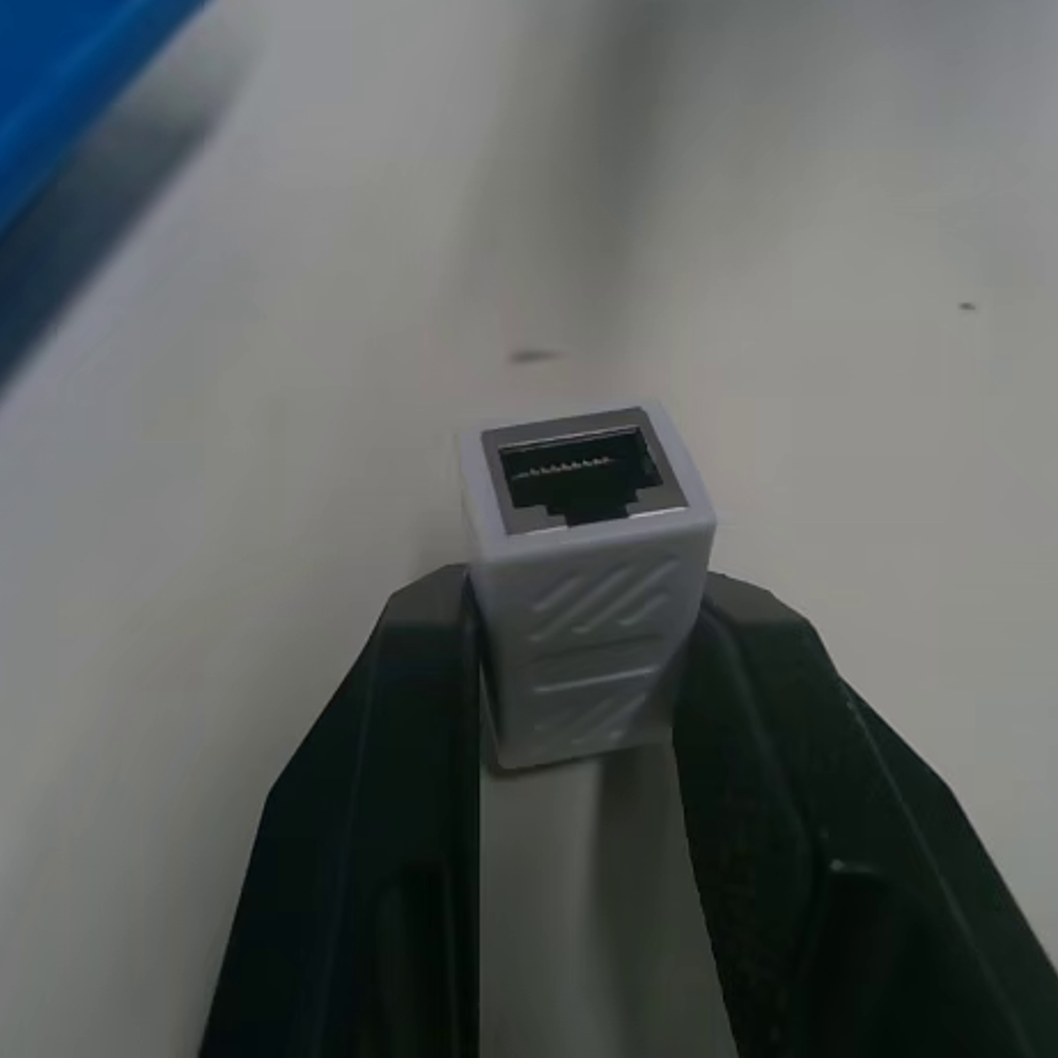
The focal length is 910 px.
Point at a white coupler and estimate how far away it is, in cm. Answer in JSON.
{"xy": [590, 565], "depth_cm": 7.9}
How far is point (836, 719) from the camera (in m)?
0.068
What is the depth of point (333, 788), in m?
0.065
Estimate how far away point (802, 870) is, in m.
0.061
